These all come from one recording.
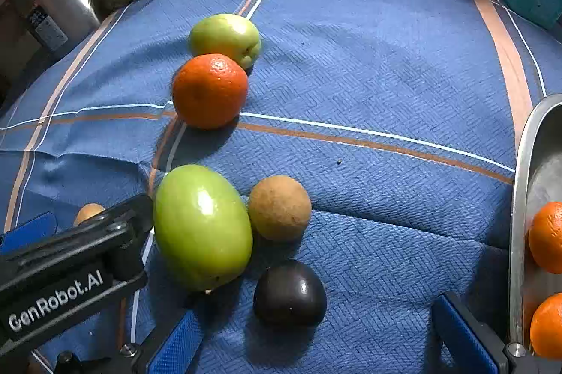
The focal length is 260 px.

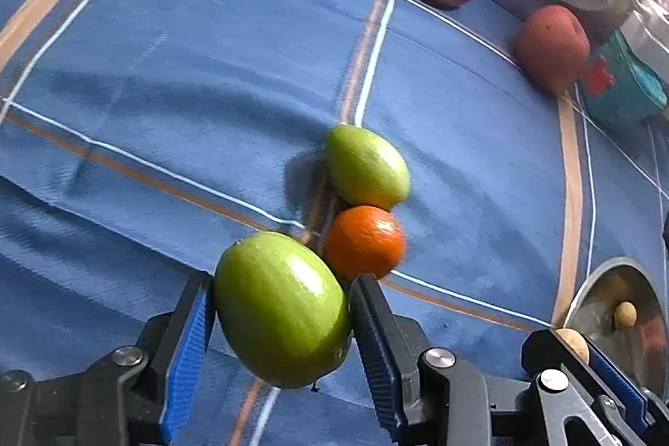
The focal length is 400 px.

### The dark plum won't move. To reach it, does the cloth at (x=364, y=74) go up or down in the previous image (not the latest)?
down

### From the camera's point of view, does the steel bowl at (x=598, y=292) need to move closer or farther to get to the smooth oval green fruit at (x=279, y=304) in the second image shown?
closer

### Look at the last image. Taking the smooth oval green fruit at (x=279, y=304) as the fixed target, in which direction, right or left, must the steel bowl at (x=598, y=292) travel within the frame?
left

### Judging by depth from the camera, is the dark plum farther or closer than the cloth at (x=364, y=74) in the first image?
closer

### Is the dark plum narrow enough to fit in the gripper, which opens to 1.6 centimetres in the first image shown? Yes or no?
no

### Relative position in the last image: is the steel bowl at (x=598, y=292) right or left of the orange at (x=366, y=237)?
right

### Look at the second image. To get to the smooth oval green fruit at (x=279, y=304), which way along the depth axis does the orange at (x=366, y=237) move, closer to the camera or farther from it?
closer

